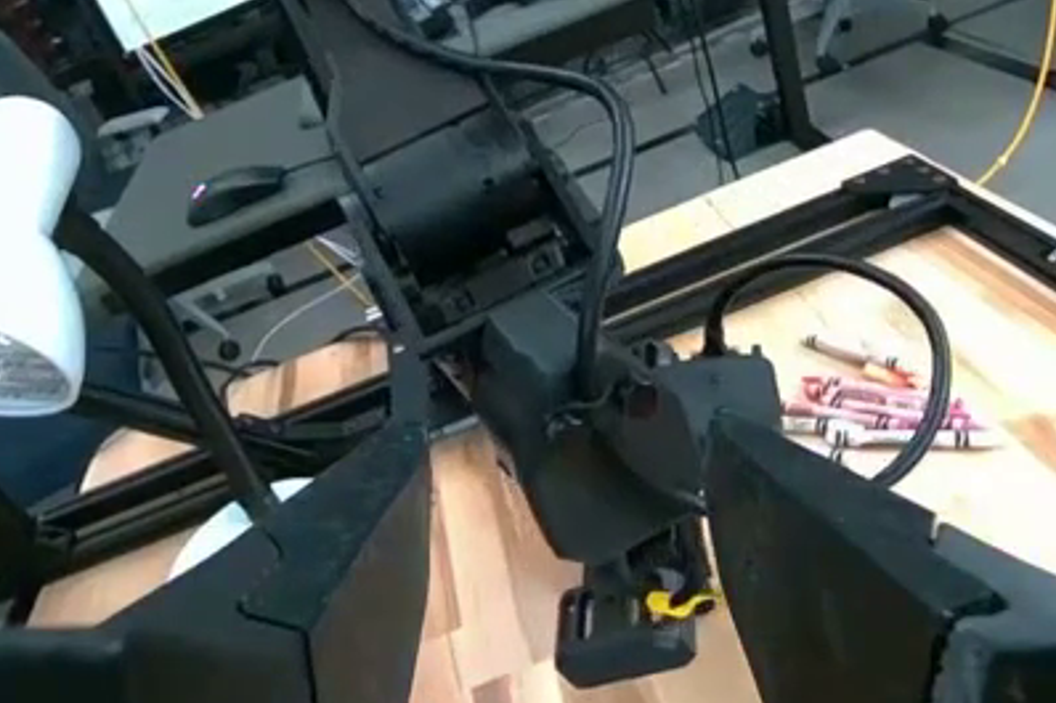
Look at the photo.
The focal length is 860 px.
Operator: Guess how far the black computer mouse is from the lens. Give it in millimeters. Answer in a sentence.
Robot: The estimated depth of the black computer mouse from the camera is 1001 mm.
